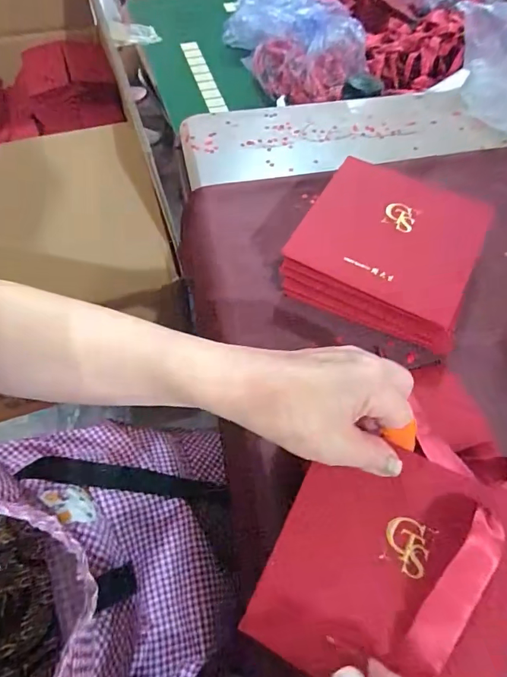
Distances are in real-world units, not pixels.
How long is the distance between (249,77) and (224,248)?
787mm

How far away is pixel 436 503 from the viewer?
0.262 m

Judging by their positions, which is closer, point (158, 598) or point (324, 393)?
point (324, 393)

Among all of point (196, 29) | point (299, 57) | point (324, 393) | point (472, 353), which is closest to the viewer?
point (324, 393)

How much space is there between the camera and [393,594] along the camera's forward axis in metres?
0.252

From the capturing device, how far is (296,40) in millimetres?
850

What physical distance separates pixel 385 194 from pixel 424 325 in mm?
130

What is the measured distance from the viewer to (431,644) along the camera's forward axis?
0.764 feet

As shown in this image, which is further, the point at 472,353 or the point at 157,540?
the point at 157,540

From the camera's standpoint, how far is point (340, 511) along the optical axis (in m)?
0.273

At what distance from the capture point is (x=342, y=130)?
0.493 meters

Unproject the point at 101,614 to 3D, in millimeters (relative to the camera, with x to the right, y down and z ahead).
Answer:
(-120, 219, 343)

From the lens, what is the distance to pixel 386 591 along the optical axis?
254mm

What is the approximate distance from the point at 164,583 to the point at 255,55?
101.7 cm

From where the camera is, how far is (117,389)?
0.275m

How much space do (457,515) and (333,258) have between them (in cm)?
19.9

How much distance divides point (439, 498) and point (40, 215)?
0.472 m

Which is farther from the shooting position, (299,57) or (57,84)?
(299,57)

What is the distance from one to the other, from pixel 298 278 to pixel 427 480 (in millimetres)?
177

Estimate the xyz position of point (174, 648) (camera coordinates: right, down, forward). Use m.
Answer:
(-0.074, 0.291, 0.407)

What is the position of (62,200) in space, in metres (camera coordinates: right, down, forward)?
(-0.212, -0.153, 0.477)

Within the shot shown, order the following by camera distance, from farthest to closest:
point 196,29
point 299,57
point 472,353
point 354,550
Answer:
point 196,29
point 299,57
point 472,353
point 354,550

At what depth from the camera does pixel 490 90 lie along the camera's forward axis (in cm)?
49.2
